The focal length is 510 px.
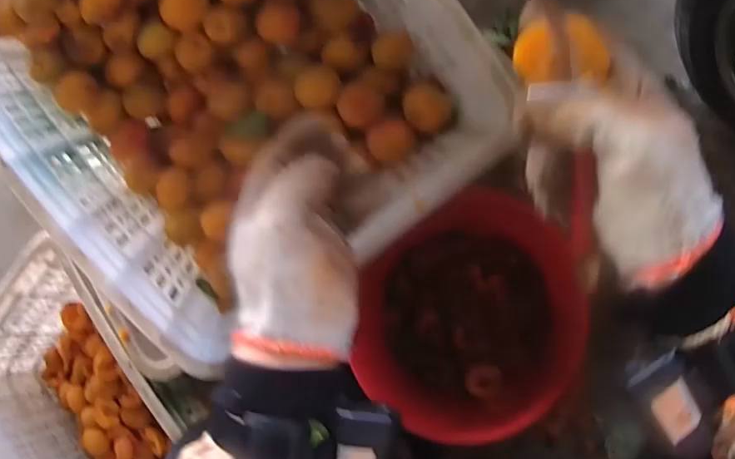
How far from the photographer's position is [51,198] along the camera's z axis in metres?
0.373

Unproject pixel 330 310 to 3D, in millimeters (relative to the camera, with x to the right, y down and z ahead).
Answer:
(-20, 44, 279)

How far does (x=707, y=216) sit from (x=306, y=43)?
43.0cm

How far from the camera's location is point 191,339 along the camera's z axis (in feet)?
1.369

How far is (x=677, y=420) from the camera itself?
0.695 ft

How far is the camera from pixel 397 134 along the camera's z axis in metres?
0.498

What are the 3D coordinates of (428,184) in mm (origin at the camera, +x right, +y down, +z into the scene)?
(48, -35, 397)

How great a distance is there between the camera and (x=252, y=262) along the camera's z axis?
0.885ft

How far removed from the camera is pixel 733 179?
2.261 feet

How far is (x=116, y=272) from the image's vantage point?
1.286 feet

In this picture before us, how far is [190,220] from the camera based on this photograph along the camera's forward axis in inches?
20.74

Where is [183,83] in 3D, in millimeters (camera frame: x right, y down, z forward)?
(-214, -173, 552)

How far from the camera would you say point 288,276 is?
10.38 inches
